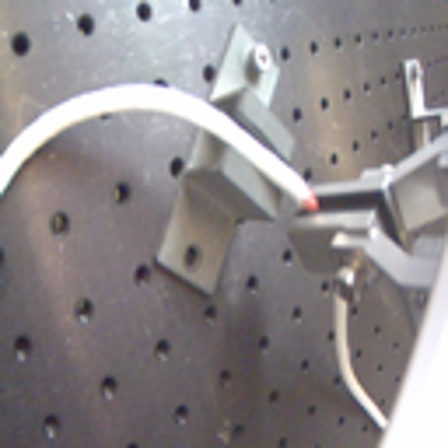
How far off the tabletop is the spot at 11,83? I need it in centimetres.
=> Approx. 0.0 cm.
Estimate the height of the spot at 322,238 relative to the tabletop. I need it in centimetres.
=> Approx. 5.2 cm.
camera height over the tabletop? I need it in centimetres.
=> Approx. 12.9 cm.
